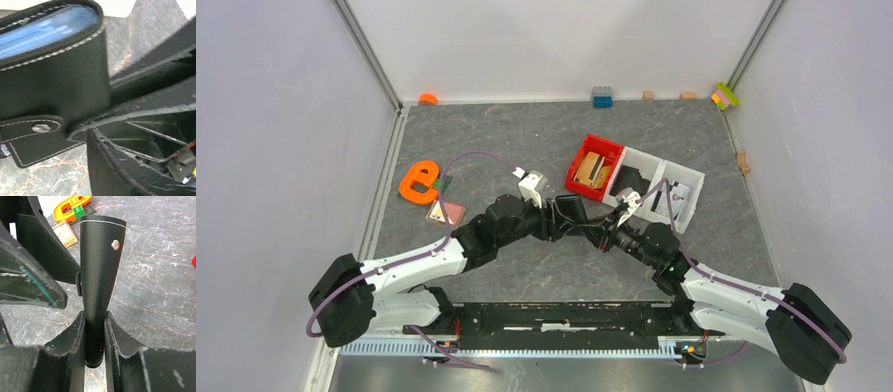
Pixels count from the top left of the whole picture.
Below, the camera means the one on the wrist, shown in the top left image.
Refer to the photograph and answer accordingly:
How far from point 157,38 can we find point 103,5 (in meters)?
0.171

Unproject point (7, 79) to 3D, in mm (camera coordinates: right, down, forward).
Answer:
(-38, -8, 110)

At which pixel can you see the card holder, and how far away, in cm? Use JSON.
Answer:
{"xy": [39, 70], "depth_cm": 11.2}

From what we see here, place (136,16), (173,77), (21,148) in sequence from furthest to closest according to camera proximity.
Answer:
(136,16), (173,77), (21,148)

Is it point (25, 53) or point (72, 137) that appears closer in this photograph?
point (25, 53)

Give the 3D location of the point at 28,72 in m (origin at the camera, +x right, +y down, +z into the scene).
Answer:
(-0.029, -0.011, 0.111)

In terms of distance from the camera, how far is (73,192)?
1.082 ft

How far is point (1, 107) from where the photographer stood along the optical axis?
0.400 ft

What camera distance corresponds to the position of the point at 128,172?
9.0cm

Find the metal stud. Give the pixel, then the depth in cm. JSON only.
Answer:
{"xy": [42, 128], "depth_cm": 14.6}

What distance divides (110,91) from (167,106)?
33 millimetres

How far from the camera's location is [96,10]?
116 millimetres

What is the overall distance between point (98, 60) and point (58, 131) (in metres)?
0.056

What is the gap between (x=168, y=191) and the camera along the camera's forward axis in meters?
0.072

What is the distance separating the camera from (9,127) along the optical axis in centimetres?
13.6

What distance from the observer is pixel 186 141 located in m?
0.195

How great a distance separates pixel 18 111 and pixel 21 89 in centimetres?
1.6

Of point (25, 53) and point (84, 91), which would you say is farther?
point (84, 91)

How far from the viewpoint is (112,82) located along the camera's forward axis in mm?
176
